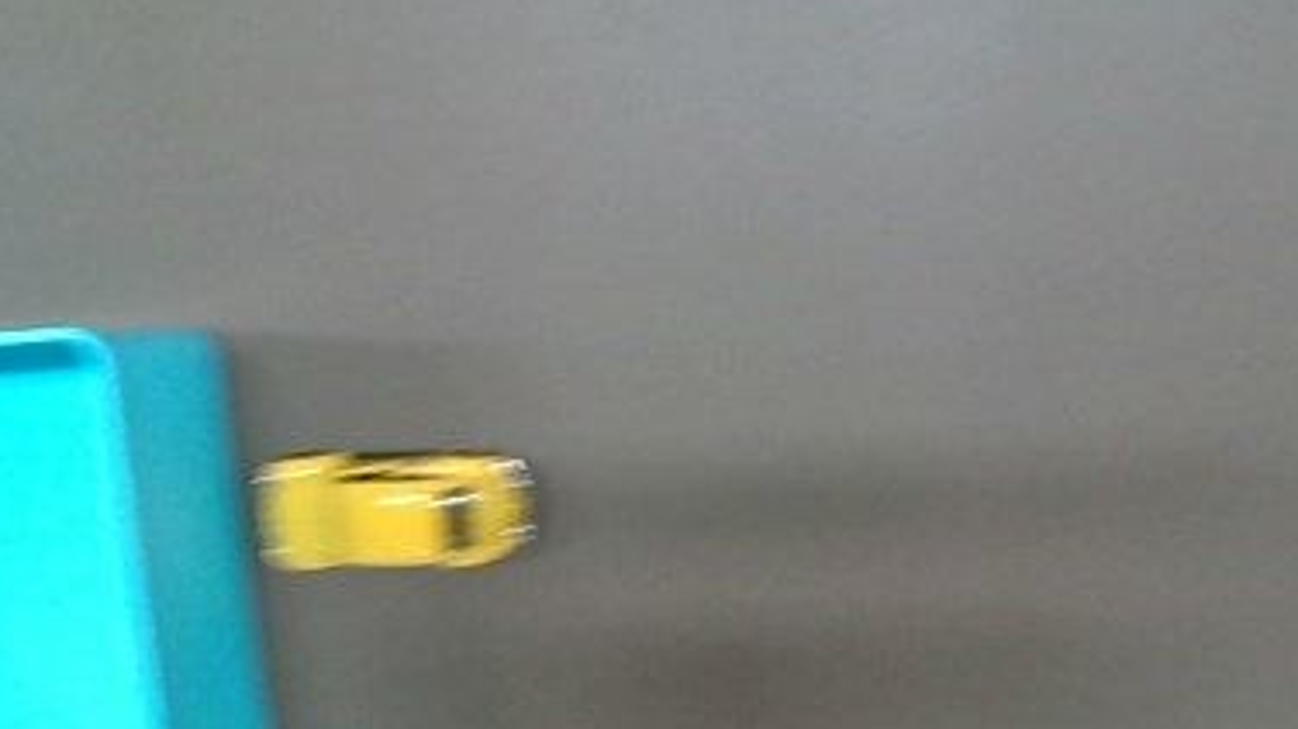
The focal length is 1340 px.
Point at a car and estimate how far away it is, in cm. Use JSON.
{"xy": [333, 509], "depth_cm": 53.2}
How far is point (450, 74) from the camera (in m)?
0.534
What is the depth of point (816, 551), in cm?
54.9
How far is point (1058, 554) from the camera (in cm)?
54.0
